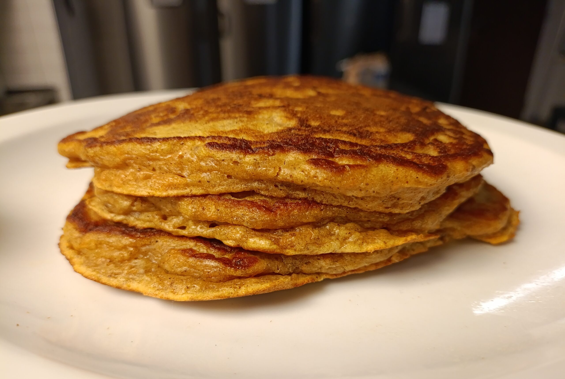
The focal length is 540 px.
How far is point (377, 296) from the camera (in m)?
0.142
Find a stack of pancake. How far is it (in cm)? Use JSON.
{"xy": [275, 188], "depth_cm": 13.8}
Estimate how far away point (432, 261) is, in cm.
15.6
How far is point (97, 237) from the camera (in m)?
0.149
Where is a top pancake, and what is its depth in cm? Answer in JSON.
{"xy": [289, 141], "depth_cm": 14.1}
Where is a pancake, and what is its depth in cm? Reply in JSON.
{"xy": [222, 261], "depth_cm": 13.8}
